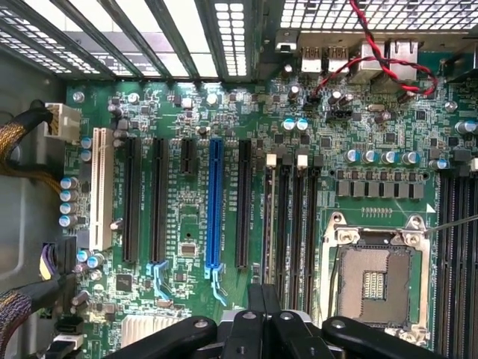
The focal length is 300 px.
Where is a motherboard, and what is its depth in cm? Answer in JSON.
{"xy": [208, 190], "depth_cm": 21.6}
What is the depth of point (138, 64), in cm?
19.2
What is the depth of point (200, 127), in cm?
21.3
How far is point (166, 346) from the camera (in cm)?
8.0
